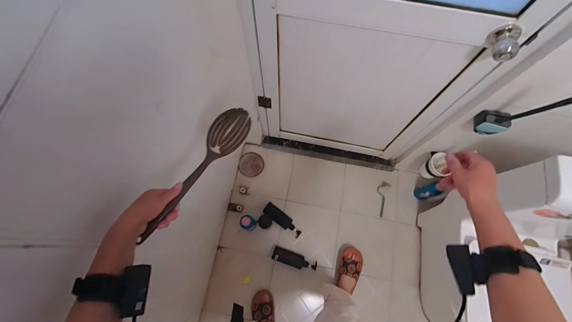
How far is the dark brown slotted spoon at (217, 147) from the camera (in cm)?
56.0
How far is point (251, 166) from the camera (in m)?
1.46
